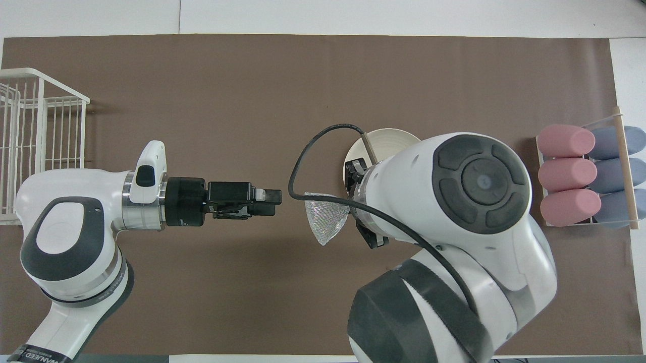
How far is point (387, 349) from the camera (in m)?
0.248
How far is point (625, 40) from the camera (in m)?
0.897
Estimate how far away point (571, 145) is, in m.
0.714
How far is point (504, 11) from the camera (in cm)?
91.1
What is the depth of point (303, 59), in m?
0.891
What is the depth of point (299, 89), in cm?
88.5
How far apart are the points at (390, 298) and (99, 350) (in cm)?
85.3
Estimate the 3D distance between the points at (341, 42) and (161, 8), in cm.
48.6
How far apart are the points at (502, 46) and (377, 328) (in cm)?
89.1
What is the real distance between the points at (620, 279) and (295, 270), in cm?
78.5
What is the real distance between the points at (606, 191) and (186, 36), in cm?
106.5
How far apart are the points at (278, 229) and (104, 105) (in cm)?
54.8
